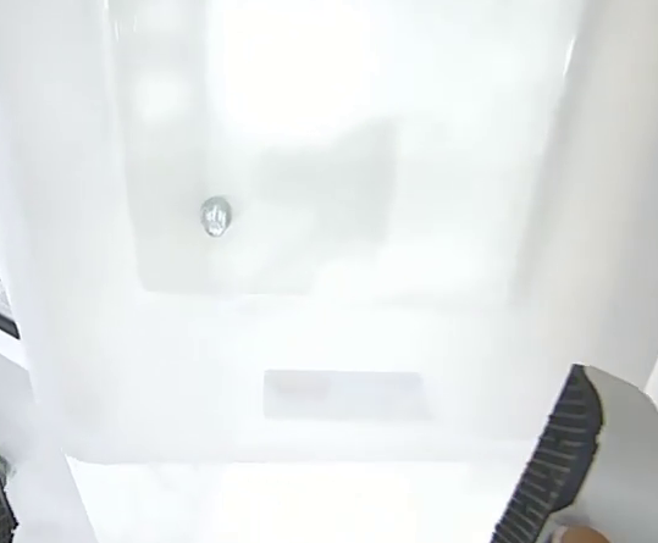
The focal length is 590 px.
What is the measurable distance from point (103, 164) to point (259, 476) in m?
0.177

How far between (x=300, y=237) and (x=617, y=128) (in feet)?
0.444

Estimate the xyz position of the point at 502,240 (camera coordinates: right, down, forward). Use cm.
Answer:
(7.3, -1.2, 26.6)

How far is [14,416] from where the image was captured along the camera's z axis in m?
1.043

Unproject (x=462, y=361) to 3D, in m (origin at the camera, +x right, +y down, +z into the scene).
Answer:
(0.063, 0.045, 0.291)

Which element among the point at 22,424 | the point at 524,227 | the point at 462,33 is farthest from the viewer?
the point at 22,424

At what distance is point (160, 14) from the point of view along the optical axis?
220 mm

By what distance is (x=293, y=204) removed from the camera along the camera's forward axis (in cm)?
25.1

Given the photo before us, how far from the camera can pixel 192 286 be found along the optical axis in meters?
0.260

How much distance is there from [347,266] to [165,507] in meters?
0.173

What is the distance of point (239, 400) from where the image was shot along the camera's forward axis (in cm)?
28.6

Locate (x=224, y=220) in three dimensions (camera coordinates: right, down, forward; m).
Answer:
(-0.046, -0.020, 0.249)

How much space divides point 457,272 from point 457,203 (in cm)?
3.2

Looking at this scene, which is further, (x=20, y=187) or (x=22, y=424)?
(x=22, y=424)

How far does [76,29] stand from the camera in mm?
218

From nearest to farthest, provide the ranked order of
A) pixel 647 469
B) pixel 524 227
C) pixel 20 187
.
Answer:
pixel 647 469, pixel 20 187, pixel 524 227

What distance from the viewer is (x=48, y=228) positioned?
0.155m

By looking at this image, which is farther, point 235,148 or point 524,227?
point 524,227

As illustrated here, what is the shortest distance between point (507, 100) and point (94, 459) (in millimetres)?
201

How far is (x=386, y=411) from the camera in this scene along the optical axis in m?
0.298

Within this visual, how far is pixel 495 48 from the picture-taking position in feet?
0.772

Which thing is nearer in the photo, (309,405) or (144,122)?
(144,122)
